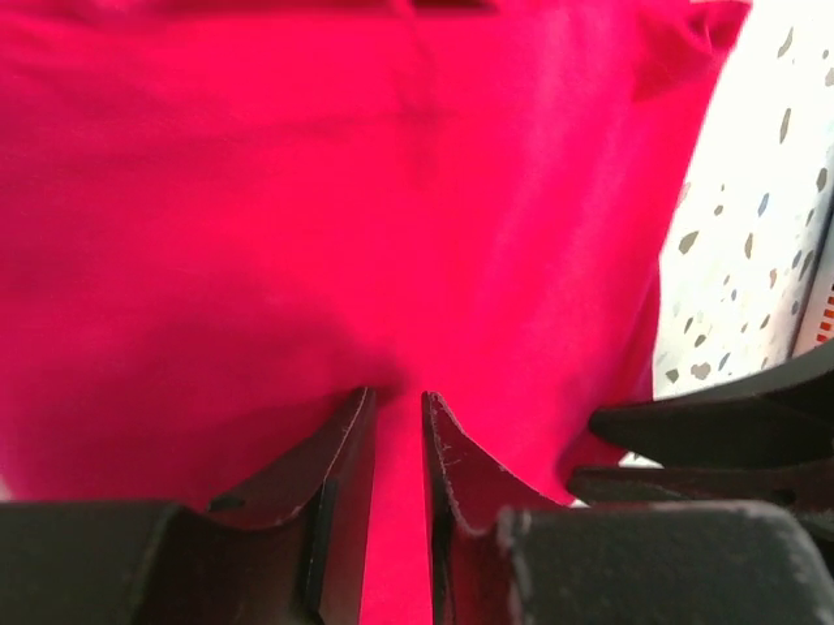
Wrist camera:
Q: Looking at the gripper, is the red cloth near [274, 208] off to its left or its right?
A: Left
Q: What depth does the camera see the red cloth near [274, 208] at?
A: 11.6 cm
